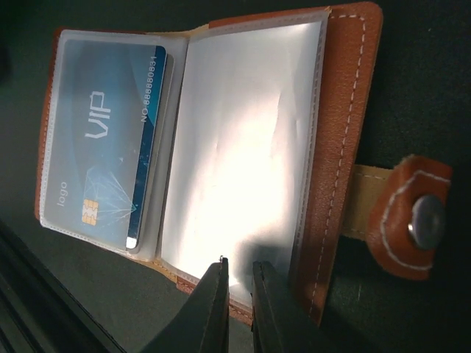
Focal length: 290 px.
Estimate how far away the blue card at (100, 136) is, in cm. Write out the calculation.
Actual span ~ 8.8 cm
Endpoints: (86, 236), (114, 37)
Span in pixels = sqrt((114 - 86)**2 + (236 - 37)**2) = 201 px
Distance from the camera = focal length * actual span / span in pixels = 290 * 8.8 / 201 = 12.7 cm
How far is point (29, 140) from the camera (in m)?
0.213
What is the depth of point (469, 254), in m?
0.070
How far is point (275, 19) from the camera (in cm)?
8.4
